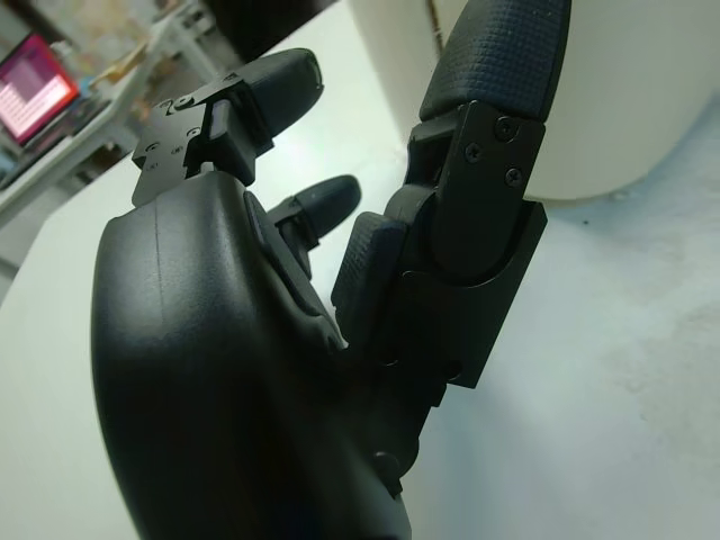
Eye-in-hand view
1. Point (468, 306) or point (576, 271): which one is farther away from the camera?
point (576, 271)
2. Tell me how far into the scene point (62, 487) sits, measured from the camera. Measure in metres. Leave out the unit.
0.245
3. how much deeper in the frame is point (104, 37) than point (63, 496)
Measure in metres. Leave out the unit.
1.848
4. By what amount is point (88, 498) deeper than point (668, 393)? Measure in metres. Leave out the unit.
0.112
